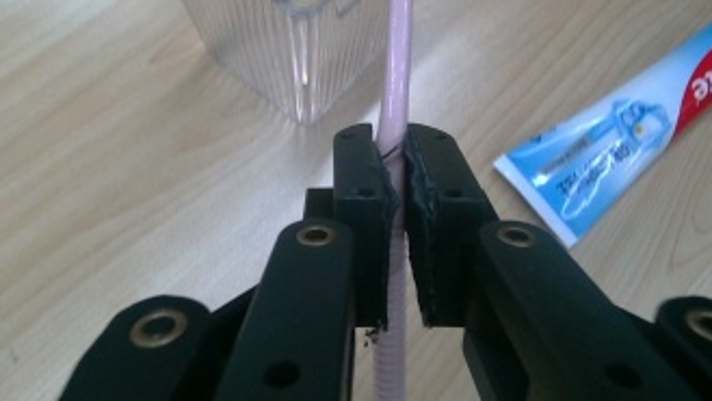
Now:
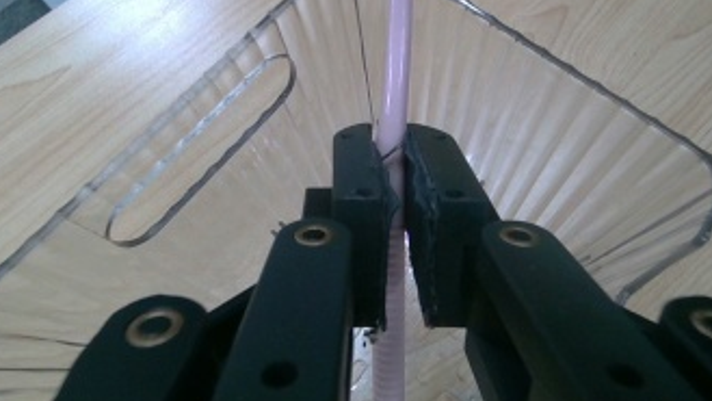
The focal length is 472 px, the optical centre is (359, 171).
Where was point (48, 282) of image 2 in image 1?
[68, 0]
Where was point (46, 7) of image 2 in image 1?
out of view
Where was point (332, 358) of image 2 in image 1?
on the gripper
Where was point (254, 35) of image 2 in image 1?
out of view
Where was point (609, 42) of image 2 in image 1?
out of view
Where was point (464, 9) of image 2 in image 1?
out of view
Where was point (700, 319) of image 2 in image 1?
on the gripper
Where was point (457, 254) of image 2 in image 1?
on the gripper
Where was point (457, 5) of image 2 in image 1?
out of view
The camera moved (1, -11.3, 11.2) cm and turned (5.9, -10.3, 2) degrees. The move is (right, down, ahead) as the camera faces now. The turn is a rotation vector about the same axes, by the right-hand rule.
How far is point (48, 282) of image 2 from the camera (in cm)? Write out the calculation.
In image 1: (68, 0)
Lens distortion: small
With the camera's turn undone = (68, 0) rotated by (-5.9, 10.3, -2) degrees = (177, 73)
Disparity in y = 73 − 282 = -209 px
Pixels from centre = 73 − 171 = -98 px
Depth = (focal length × move down − pixels from centre × move ahead) / disparity = (472 × (-11.3) − (-98) × 11.2) / (-209) = (-5333.6 − (-1097.6)) / (-209) = -4236 / (-209) = 20.3 cm
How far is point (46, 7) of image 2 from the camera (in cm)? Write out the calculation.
In image 1: out of view, so can't triangulate
Depth ≈ 114.0 cm
